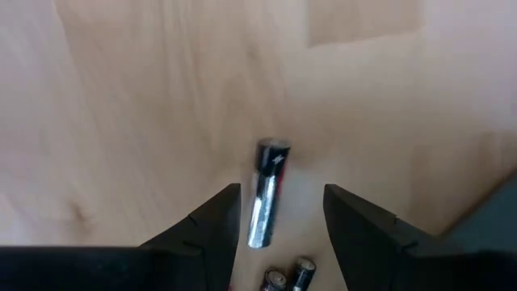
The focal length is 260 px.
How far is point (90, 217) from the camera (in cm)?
12.3
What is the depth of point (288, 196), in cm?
12.8
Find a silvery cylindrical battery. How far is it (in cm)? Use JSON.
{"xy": [266, 195], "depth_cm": 11.9}
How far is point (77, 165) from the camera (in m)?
0.115
